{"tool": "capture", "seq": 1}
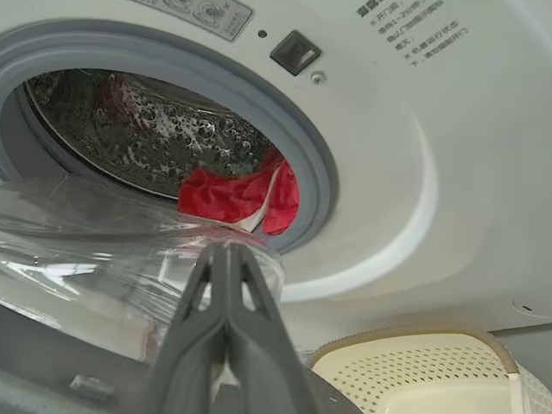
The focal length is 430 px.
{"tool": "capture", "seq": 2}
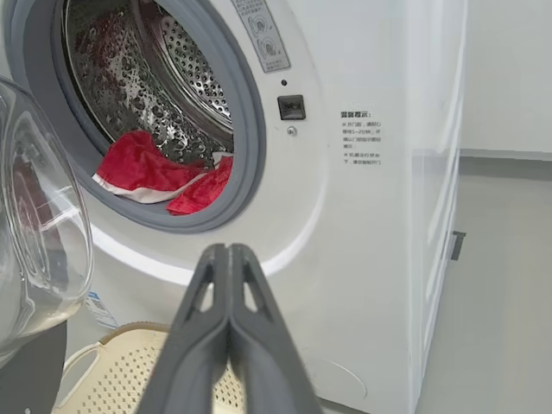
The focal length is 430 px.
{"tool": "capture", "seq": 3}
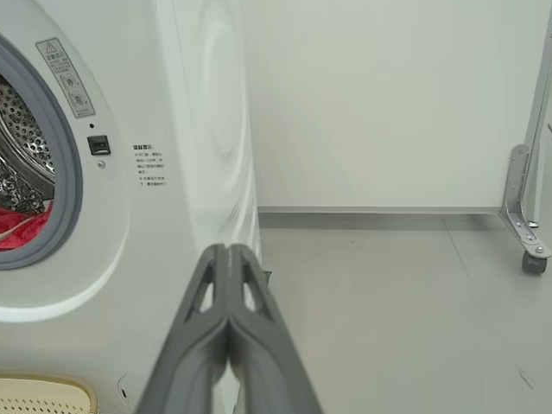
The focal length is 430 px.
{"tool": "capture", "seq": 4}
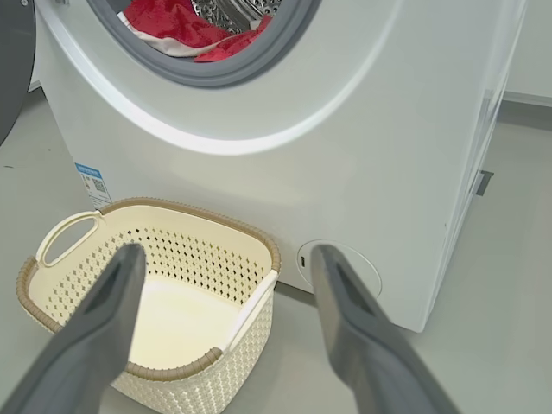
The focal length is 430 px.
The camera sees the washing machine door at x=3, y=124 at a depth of 454 millimetres.
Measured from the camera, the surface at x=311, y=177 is 442 millimetres away.
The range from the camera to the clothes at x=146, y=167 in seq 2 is 539 millimetres.
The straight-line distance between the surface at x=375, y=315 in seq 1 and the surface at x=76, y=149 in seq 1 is 334 millimetres.
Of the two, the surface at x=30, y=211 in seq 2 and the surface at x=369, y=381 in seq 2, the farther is the surface at x=369, y=381 in seq 2.
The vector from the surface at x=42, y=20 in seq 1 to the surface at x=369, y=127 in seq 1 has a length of 177 millimetres.
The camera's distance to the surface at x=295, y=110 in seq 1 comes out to 227 millimetres.
